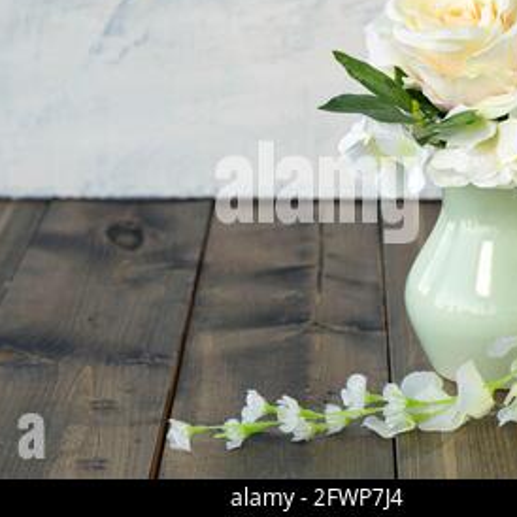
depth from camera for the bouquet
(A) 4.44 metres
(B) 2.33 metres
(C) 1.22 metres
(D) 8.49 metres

C

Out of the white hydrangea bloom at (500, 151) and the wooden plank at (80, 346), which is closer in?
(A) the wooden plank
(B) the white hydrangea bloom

B

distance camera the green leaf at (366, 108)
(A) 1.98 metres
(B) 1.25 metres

B

